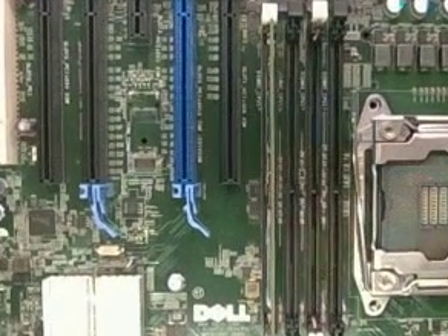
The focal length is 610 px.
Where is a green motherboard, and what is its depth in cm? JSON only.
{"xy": [215, 200], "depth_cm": 28.6}
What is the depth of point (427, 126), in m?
0.283
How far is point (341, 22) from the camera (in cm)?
27.0
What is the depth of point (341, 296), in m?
0.289
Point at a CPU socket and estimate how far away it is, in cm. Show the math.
Location: (436, 230)
Opposite edges: (438, 115), (438, 295)
Span in pixels = 295 − 115 = 180 px
True span ≈ 8.5 cm
Depth = focal length × true span ÷ span in pixels = 610 × 8.5 ÷ 180 = 28.8 cm
